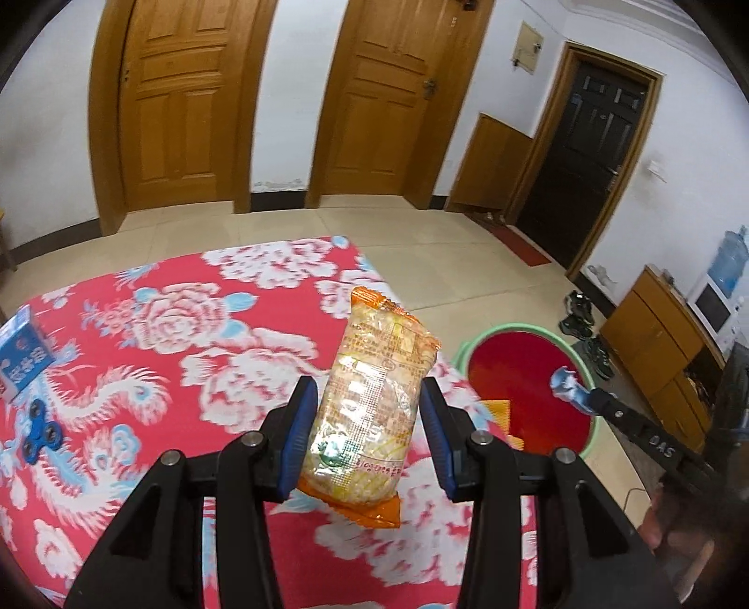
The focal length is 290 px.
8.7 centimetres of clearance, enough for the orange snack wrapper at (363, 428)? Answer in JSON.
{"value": true}

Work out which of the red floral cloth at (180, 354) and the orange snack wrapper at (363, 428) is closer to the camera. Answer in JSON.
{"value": "orange snack wrapper"}

